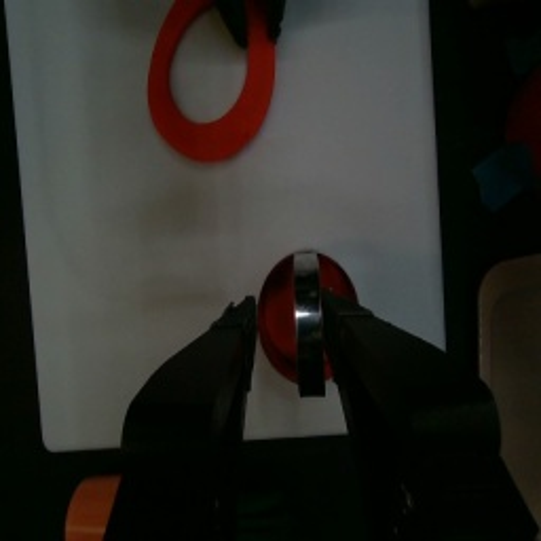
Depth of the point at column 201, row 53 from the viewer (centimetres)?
19.7 cm.

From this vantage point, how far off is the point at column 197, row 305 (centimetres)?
20.2 cm.

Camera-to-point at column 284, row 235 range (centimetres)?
19.5 cm.

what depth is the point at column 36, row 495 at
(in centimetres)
21.8 cm.

